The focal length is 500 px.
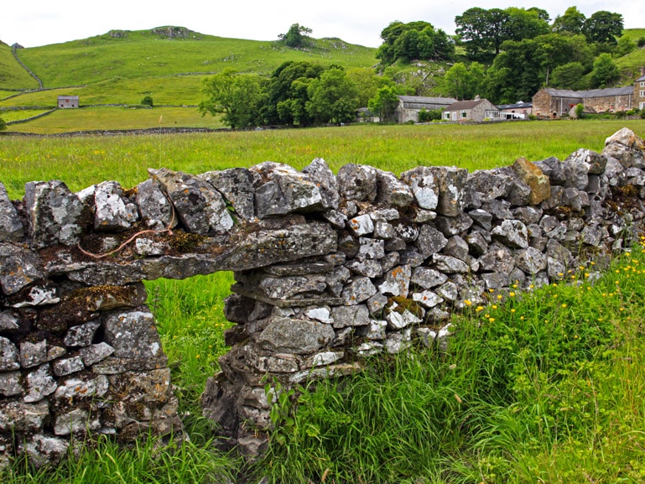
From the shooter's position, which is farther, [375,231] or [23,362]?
[375,231]

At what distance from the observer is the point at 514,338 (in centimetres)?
428

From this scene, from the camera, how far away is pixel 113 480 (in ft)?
10.9

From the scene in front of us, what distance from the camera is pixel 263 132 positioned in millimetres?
27502

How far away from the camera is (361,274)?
4.23m

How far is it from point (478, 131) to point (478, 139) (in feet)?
33.9

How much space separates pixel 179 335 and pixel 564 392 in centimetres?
392

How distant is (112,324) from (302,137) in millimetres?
16089

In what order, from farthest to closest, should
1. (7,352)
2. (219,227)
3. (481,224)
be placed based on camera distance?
1. (481,224)
2. (219,227)
3. (7,352)

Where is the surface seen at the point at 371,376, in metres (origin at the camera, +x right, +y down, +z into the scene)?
(0.40, 1.11, 4.15)

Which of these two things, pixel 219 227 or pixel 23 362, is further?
pixel 219 227

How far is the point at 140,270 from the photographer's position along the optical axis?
11.2 ft

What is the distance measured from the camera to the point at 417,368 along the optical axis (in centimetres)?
411

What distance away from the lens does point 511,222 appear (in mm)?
5010

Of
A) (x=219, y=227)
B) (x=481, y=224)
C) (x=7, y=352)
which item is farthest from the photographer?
(x=481, y=224)

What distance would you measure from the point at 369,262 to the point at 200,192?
1487 millimetres

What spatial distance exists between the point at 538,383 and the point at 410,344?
3.45ft

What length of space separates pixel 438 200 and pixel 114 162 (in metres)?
8.41

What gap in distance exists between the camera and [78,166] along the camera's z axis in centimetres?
1053

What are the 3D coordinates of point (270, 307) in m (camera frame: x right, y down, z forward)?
(-0.42, 0.54, 4.18)

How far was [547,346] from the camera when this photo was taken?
14.1 feet

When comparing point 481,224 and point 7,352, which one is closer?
point 7,352

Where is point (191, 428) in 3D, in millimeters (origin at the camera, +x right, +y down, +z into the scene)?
(-1011, 1445, 3977)
